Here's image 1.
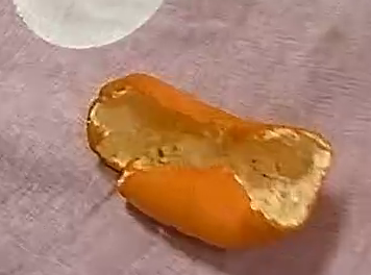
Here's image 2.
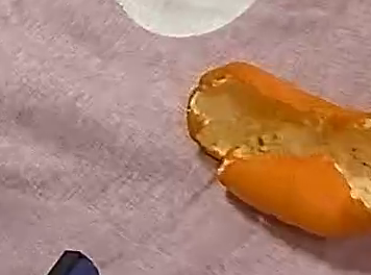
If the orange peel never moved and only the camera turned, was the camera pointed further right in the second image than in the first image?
no
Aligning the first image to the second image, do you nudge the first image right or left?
right
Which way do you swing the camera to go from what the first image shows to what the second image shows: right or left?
left
